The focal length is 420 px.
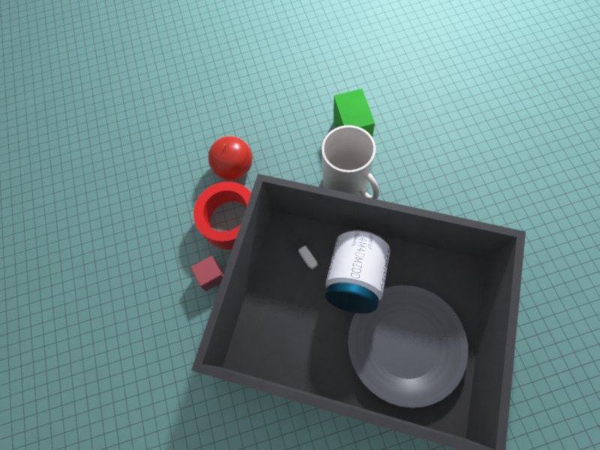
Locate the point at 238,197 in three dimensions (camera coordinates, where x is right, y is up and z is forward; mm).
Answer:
(-108, 49, 746)

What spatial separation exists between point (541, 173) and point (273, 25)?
24.41 inches

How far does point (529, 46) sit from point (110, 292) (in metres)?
0.94

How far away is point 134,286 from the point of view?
727 millimetres

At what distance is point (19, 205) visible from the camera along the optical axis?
0.80 metres

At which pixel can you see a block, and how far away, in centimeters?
(208, 273), 68.7 centimeters

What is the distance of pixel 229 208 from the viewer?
0.77 metres

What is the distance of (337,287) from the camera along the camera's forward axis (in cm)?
60.8

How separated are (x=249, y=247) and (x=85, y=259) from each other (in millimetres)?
317

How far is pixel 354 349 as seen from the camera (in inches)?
25.55

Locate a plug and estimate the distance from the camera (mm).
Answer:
(306, 255), 709 mm

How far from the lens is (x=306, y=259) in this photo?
707 millimetres

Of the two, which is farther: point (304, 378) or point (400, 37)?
point (400, 37)

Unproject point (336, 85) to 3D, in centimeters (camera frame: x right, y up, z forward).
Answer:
(7.4, 28.3, 85.1)

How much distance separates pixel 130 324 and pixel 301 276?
0.971 ft

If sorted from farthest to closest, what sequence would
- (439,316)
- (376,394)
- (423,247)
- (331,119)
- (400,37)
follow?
(400,37) > (331,119) > (423,247) > (439,316) > (376,394)

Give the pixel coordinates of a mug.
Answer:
(349,156)

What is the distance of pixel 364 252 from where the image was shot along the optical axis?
625 mm

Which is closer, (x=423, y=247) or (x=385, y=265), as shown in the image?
(x=385, y=265)

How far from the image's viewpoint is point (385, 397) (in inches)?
24.44
